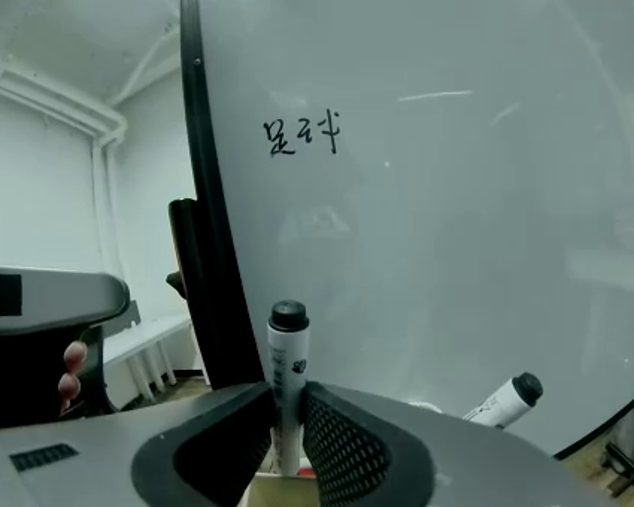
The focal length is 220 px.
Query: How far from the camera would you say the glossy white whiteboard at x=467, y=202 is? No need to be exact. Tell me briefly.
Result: In camera coordinates, the glossy white whiteboard at x=467, y=202 has a depth of 13 centimeters.
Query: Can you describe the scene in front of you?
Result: My gripper is holding a white marker with a black cap upright in front of a large, glossy whiteboard with a few handwritten black characters on it. Another marker lies tilted toward the right, and a person's fingertips show beside a grey and black device on the left. Behind that are white walls, a white pipe and a white bench or table.
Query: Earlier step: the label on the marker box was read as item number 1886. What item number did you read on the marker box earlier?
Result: The item number I read on the marker box was 1886.
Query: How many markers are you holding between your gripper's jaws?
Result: I'm holding one marker.
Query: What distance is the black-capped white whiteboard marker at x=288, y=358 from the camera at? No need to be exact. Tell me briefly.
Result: The black-capped white whiteboard marker at x=288, y=358 lies at roughly 9 centimeters from the camera.
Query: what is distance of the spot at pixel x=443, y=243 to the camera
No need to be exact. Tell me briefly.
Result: The distance from the camera to the spot at pixel x=443, y=243 is 13 centimeters.
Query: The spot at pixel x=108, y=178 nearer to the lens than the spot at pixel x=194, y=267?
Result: no
